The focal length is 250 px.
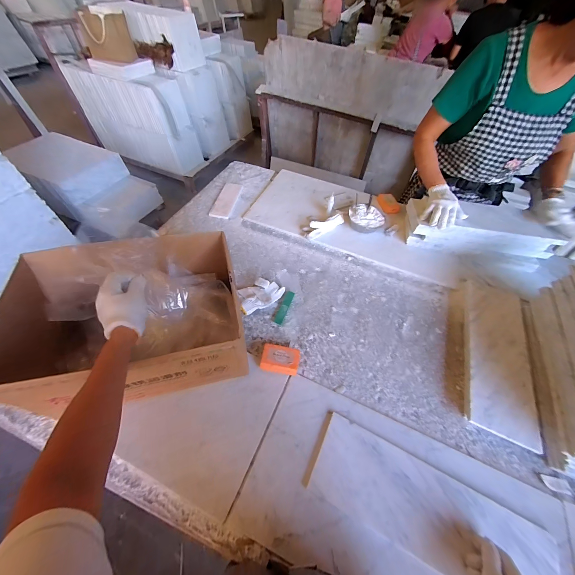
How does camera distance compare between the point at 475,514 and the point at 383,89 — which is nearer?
the point at 475,514

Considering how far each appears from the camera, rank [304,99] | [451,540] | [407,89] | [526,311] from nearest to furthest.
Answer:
1. [451,540]
2. [526,311]
3. [407,89]
4. [304,99]

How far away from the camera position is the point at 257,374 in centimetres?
60.7

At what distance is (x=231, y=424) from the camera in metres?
0.552

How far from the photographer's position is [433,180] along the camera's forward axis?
909mm

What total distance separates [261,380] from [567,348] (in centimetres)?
74.0

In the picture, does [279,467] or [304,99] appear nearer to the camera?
[279,467]

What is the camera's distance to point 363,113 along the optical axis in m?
1.619

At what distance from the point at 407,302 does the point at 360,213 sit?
0.384 m

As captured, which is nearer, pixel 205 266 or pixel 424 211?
pixel 205 266

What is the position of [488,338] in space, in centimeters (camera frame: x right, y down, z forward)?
(53.9, 13.7, 67.4)

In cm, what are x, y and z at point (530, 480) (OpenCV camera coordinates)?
(51.7, 41.0, 53.5)

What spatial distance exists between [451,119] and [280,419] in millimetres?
1066

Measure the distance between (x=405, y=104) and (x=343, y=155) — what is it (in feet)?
1.788

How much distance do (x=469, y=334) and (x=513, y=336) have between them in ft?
0.325

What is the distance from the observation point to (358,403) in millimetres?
606

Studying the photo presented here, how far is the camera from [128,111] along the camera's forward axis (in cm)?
206.8

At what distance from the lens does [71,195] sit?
5.667ft

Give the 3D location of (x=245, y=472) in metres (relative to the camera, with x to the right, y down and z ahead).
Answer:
(-0.085, 0.375, 0.509)

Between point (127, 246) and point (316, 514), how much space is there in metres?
0.672

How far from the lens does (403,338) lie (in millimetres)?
722

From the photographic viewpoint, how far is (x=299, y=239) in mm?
932

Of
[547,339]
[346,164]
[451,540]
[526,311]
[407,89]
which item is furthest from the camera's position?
[346,164]
